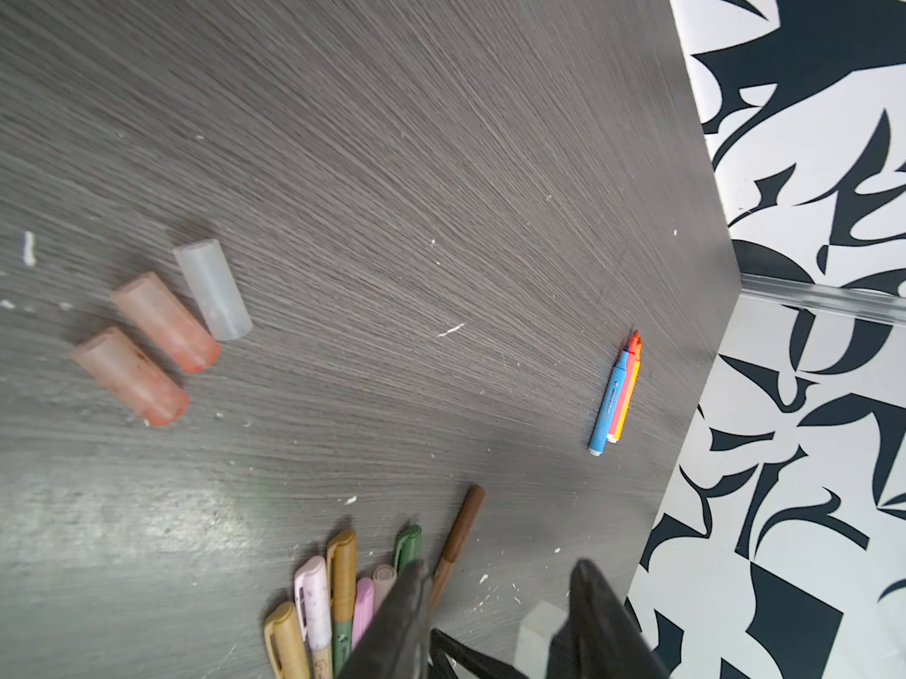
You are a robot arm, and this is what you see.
(1) how far do the fingers have to go forward to get to the pink cap located at 144,298
Give it in meters. Number only.
Solution: 0.078
(2) Operator check: the pink cap located at 144,298 left or right of TCP?
Solution: left
(3) How far ahead of the fingertips, in the direction they point, is the brown pen located at 476,495 (meters)? Number only.
Solution: 0.182
(4) From the wrist camera's point of view, how high or low is the pink cap located at 144,298 relative to the gripper's aim (meters)?
Solution: 0.038 up
(5) How far is the brown pen located at 476,495 laterally from where the fingertips are (meters)?
Solution: 0.013 to the left
